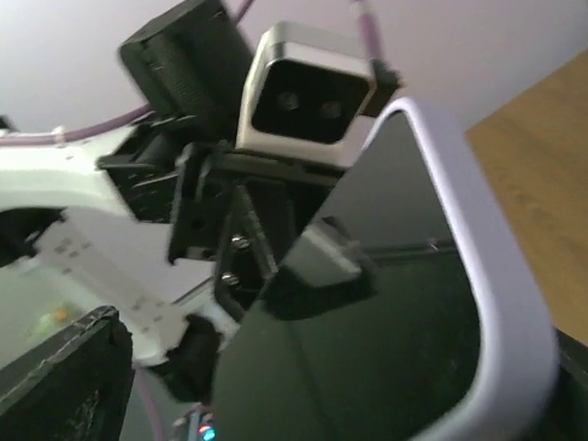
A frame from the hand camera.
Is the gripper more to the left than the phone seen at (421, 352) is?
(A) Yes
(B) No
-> A
